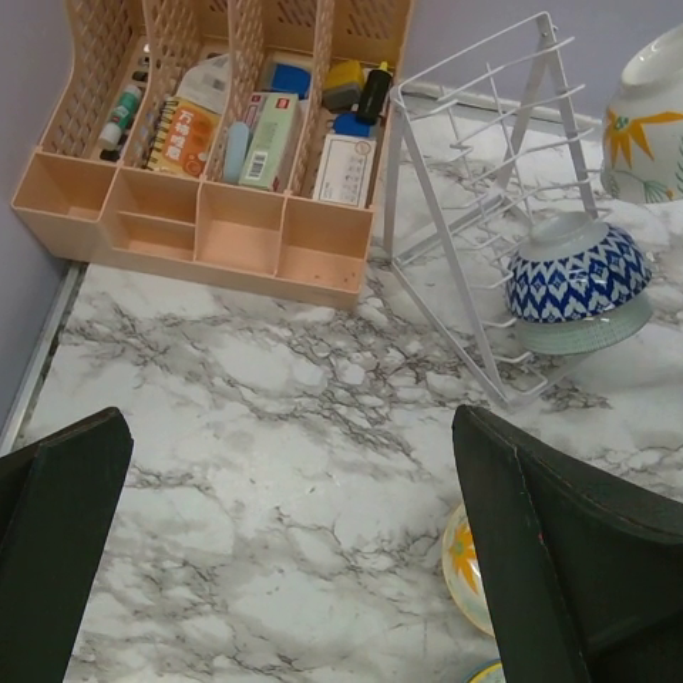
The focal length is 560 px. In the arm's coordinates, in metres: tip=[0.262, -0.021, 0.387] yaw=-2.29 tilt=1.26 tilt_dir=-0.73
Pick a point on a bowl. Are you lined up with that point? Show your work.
Bowl: at (579, 266)
Spot straight below the gripper: (296, 526)
Error right in the image: about 0.216 m
Error up in the image: about 0.175 m
Image right, in the arm's axes = (cos(yaw), sin(yaw)) = (cos(-2.29), sin(-2.29)) = (-0.659, -0.752)
Image up, in the arm's axes = (-sin(yaw), cos(yaw)) = (0.752, -0.659)
Move = error right * image right + error up * image up = 0.216 * (-0.659, -0.752) + 0.175 * (0.752, -0.659) = (-0.011, -0.278) m
Goal = tip + move = (0.262, -0.021) + (-0.011, -0.278) = (0.251, -0.299) m
Distance to move = sqrt((-0.011)^2 + (-0.278)^2) = 0.278 m
Lined up (within 0.02 m)? 0.278 >= 0.02, so no
